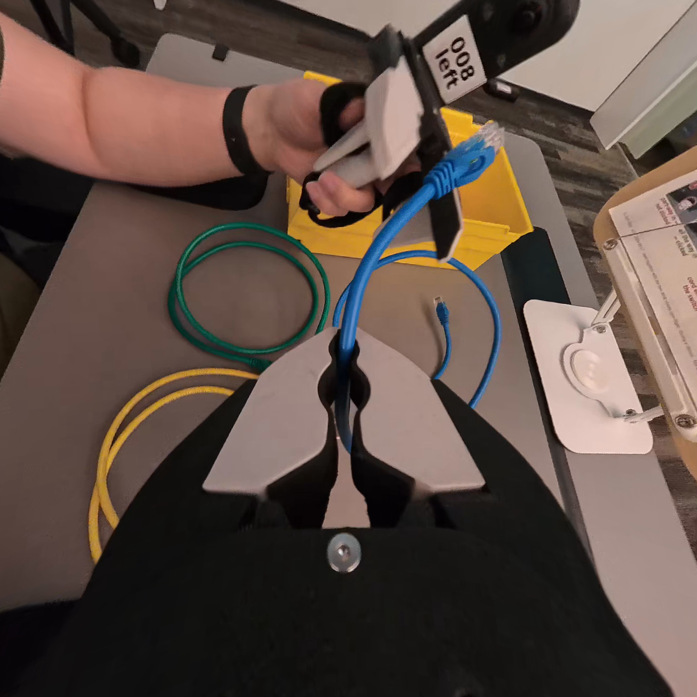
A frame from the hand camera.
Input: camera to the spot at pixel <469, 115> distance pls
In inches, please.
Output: Around 16.7 inches
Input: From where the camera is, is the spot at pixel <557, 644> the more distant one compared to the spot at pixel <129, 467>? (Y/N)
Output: N
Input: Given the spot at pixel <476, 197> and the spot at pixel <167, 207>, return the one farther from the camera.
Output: The spot at pixel <476, 197>
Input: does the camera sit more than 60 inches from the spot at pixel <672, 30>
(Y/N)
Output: Y
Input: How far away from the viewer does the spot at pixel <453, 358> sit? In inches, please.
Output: Around 15.1 inches
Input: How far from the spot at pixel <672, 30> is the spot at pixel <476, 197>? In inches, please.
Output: Around 132.0 inches
